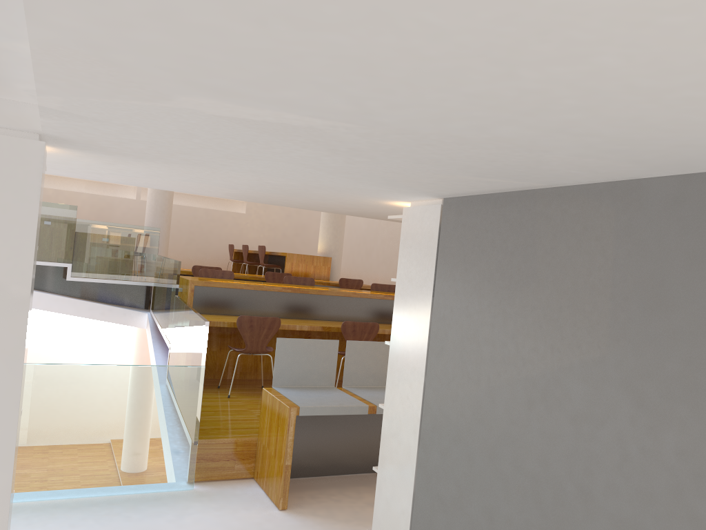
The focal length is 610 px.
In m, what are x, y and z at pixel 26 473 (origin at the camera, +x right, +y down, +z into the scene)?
(-1.80, 1.15, 3.37)

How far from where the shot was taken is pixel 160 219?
405 inches

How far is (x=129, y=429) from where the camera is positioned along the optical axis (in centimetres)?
360

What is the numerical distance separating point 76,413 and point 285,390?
1.25m

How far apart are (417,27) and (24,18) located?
2.81ft

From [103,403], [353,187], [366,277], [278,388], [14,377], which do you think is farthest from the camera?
[366,277]

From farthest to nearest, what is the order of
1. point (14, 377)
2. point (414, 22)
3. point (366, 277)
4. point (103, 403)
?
point (366, 277), point (103, 403), point (14, 377), point (414, 22)

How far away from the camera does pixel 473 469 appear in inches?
96.6

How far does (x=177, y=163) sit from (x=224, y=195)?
1209mm

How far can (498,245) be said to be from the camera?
2.44m

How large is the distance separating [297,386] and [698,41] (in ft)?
11.9

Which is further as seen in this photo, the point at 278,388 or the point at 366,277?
the point at 366,277

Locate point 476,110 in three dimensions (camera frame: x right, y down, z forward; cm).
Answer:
(26, -32, 129)

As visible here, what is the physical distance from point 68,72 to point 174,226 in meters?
11.3

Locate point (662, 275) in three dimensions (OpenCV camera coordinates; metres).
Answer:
(0.89, 0.03, 1.77)

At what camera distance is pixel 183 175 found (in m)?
2.93

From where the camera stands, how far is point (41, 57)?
1.21m

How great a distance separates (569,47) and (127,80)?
91 cm

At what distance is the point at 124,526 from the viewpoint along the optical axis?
126 inches

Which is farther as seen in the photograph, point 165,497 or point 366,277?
point 366,277

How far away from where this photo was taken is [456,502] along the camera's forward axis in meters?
2.53

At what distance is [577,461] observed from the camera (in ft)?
6.51

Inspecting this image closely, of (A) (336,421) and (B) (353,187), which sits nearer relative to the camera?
(B) (353,187)
